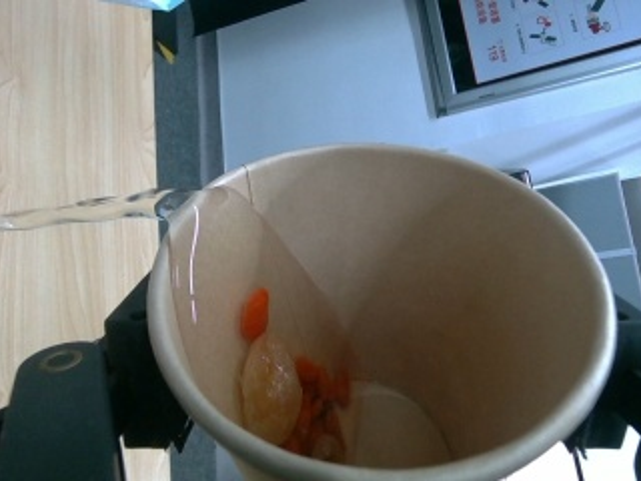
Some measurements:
Please identify which of the spot at (599, 27) and the spot at (411, 199) is nearest the camera. Use a full sentence.

Between the spot at (599, 27) and the spot at (411, 199), the one closer to the camera is the spot at (411, 199).

Range to the spot at (231, 73)? Use a full sentence.

The range from the camera to the spot at (231, 73) is 5.8 ft.

For my depth test, please say which of the spot at (589, 223) and the spot at (7, 431) is the farther object. Use a full sentence.

Checking the spot at (589, 223) against the spot at (7, 431), the farther from the camera turns out to be the spot at (589, 223).

From the camera, how far is the spot at (197, 221)? Use a full sentence.

Along the camera's viewing axis, the spot at (197, 221) is 0.3 ft out.

What depth would a depth sensor at the camera report for the spot at (433, 117)? Use a full sentence.

Relative to the camera, the spot at (433, 117) sits at a depth of 4.7 ft.

I need the actual distance from the spot at (7, 431) to the spot at (589, 223), not the on-screen one. Use a full sentence.

A straight line from the spot at (7, 431) to the spot at (589, 223) would be 7.1 ft long.

Taking depth into account, what's the distance between the spot at (599, 27) and the spot at (231, 73)? Use a full sentence.

The segment joining the spot at (599, 27) and the spot at (231, 73) has a length of 4.2 ft.

